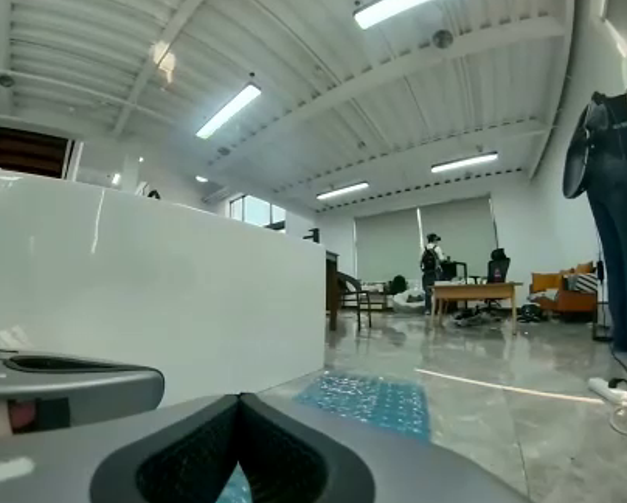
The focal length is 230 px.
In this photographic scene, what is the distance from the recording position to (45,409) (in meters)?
0.041

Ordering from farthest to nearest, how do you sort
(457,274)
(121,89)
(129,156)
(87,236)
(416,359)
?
(457,274) > (129,156) > (121,89) > (416,359) > (87,236)

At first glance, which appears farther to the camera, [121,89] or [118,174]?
[118,174]

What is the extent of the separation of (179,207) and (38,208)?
1.103ft

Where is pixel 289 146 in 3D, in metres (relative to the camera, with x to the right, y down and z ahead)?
(-0.349, -1.810, 3.991)

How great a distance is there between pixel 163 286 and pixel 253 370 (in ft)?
1.345

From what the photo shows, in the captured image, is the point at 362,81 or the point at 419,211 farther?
the point at 419,211

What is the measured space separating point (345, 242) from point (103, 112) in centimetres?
550.5

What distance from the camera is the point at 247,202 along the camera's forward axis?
4.976m

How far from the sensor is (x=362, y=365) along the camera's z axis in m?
1.096

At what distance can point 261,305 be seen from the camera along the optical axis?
0.756m

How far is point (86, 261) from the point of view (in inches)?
13.28

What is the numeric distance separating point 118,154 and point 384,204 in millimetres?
5714

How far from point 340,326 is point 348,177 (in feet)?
11.604

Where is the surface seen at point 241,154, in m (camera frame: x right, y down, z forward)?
(-1.140, -1.670, 3.768)

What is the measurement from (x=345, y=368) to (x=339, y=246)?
5.116 metres

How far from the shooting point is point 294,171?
4822 mm

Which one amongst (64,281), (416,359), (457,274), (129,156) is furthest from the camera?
(457,274)

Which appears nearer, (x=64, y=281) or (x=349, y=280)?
(x=64, y=281)

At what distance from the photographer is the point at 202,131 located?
109.51 inches

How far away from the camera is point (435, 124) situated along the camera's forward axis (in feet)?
11.699

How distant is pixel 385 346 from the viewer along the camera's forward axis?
1544 mm

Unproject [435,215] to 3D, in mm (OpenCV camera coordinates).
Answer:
(2832, -860, 5543)
